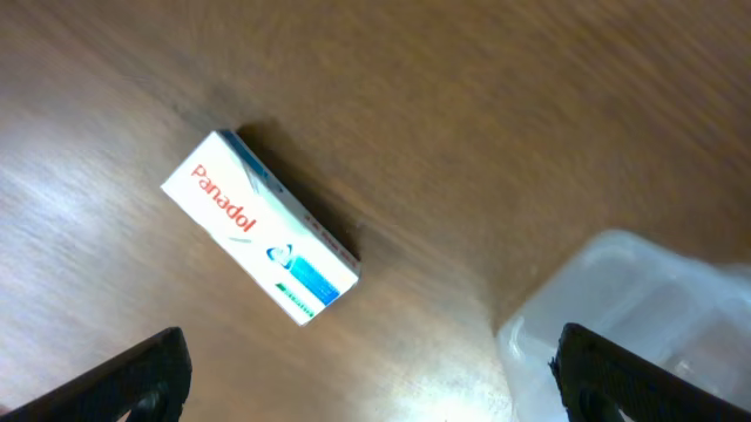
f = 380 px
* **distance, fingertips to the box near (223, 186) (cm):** 16.0
